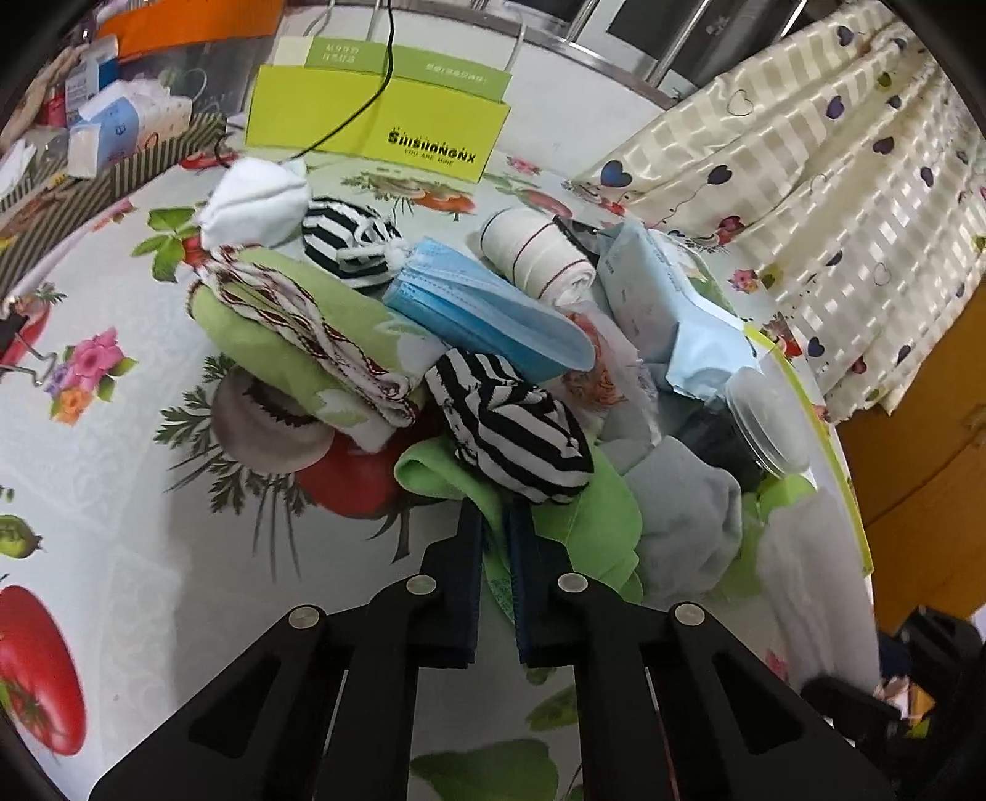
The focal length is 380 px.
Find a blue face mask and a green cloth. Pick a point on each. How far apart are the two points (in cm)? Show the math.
Blue face mask: at (443, 290), depth: about 13.6 cm
Green cloth: at (597, 527), depth: about 11.3 cm
Gap in the image plane: about 9.7 cm
Depth gap = 13.6 - 11.3 = 2.3 cm
Distance = sqrt(gap in the image plane^2 + depth gap^2) = sqrt(9.7^2 + 2.3^2) = 10.0 cm
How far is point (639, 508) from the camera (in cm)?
12.3
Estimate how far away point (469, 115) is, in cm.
28.9
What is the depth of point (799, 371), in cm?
37.4
